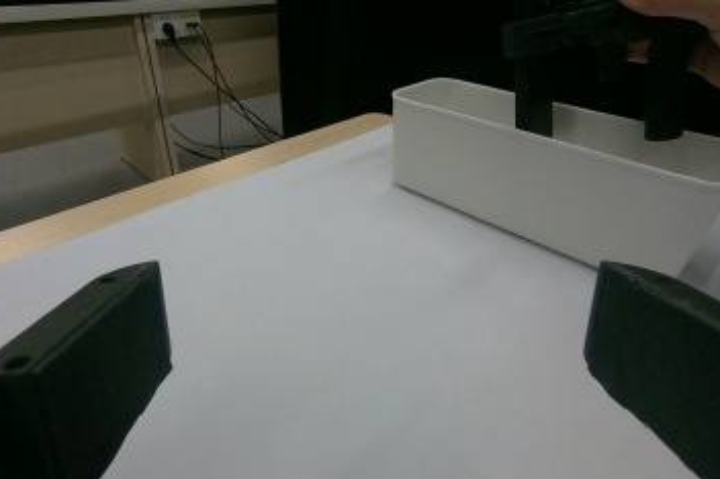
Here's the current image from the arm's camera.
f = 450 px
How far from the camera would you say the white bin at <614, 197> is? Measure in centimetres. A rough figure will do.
32

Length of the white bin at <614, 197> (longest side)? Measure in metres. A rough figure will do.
0.26

